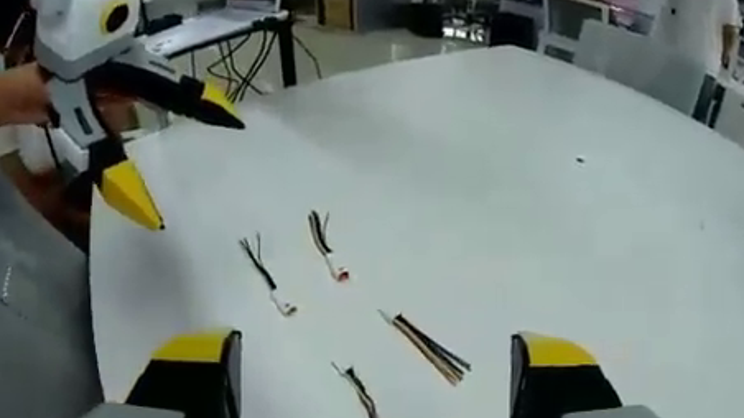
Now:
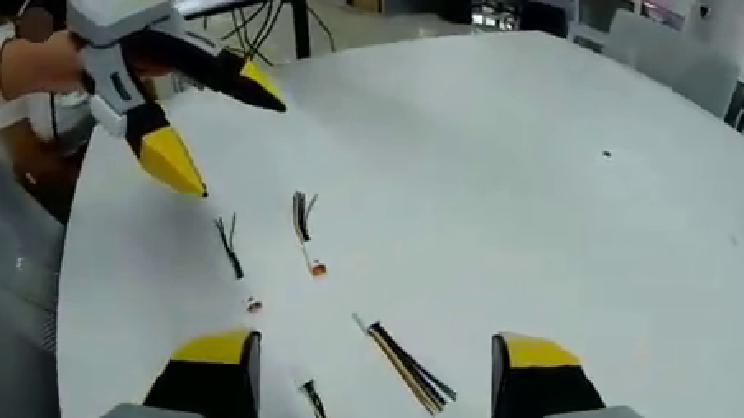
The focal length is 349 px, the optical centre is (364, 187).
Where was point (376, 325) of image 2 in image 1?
[399, 316]
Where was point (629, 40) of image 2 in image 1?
[598, 48]
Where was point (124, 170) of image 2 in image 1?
hidden
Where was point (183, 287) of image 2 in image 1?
[220, 301]
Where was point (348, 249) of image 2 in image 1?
[366, 256]
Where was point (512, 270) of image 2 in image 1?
[504, 264]
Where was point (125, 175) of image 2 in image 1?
hidden
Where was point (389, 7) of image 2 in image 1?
[361, 24]
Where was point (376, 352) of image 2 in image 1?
[401, 339]
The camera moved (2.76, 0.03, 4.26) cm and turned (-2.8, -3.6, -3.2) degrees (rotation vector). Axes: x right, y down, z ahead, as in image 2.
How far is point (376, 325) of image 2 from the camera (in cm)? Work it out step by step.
In image 1: (399, 316)
Lens distortion: too large to triangulate
Depth by eye ≈ 20.4 cm
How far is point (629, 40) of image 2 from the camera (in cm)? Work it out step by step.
In image 1: (598, 48)
Lens distortion: too large to triangulate
Depth by eye ≈ 78.6 cm
